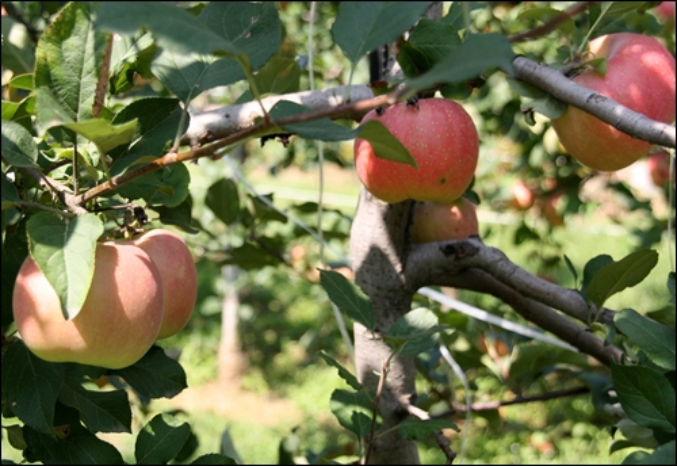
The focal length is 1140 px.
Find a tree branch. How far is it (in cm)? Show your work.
Pixel: (500, 270)
Edge pixels: (410, 251), (614, 313)
Apparent size = √((614 - 410)² + (313 - 251)²) = 213 px
Actual size ≈ 16.8 cm
Distance = focal length · actual size / apparent size = 1140 · 16.8 / 213 = 89.9 cm
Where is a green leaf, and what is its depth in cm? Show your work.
Pixel: (65, 255)
Edge pixels: (58, 217), (76, 314)
Apparent size = √((76 - 58)² + (314 - 217)²) = 99 px
Actual size ≈ 5.3 cm
Distance = focal length · actual size / apparent size = 1140 · 5.3 / 99 = 61.0 cm
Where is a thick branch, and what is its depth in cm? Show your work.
Pixel: (253, 111)
Edge pixels: (183, 136), (370, 90)
Apparent size = √((370 - 183)² + (136 - 90)²) = 193 px
Actual size ≈ 13.7 cm
Distance = focal length · actual size / apparent size = 1140 · 13.7 / 193 = 80.9 cm
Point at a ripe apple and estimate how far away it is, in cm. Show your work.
Pixel: (100, 313)
Edge pixels: (16, 327), (161, 297)
Apparent size = √((161 - 16)² + (327 - 297)²) = 148 px
Actual size ≈ 8.5 cm
Distance = focal length · actual size / apparent size = 1140 · 8.5 / 148 = 65.5 cm
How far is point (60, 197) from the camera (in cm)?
66.5
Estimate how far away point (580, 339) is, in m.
0.925
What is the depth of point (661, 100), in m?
0.807
